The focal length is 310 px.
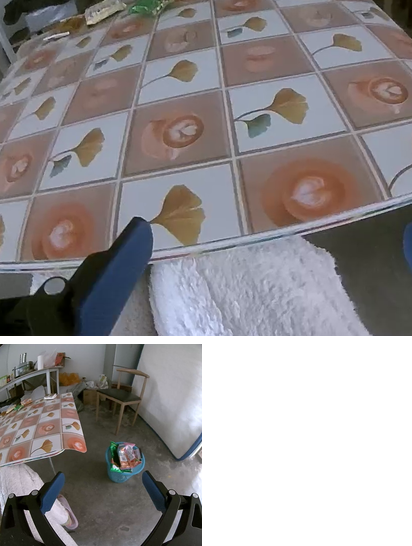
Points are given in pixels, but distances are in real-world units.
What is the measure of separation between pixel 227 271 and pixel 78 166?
6.82 inches

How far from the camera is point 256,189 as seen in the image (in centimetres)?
22.1

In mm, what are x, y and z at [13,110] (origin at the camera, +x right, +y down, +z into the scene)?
(-297, -74, 402)

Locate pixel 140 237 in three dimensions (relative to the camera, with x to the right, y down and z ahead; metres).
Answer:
(-0.024, 0.025, 0.110)

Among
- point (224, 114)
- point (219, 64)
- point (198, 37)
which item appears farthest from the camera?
point (198, 37)

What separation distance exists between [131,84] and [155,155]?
131 mm

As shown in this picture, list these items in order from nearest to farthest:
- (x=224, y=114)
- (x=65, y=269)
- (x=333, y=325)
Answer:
(x=333, y=325) → (x=65, y=269) → (x=224, y=114)

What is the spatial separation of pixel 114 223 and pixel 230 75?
19.4 centimetres

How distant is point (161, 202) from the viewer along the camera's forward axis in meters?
0.233

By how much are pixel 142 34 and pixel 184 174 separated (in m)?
0.309

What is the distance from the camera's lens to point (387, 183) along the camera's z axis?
194 millimetres

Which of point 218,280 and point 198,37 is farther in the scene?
point 198,37

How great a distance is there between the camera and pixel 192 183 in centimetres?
23.9

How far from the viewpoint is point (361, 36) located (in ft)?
1.068

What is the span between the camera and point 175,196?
23.4 centimetres

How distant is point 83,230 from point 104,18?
1.582 ft

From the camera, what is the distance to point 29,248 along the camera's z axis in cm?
23.2

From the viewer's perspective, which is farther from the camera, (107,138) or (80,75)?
(80,75)

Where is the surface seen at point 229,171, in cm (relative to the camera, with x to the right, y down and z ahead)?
(1.8, 0.3, 23.8)

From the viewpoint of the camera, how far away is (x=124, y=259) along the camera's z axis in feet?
0.320

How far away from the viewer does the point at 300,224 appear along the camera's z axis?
0.195 meters

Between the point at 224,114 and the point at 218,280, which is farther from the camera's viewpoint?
the point at 224,114

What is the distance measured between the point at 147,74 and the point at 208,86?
0.300 feet
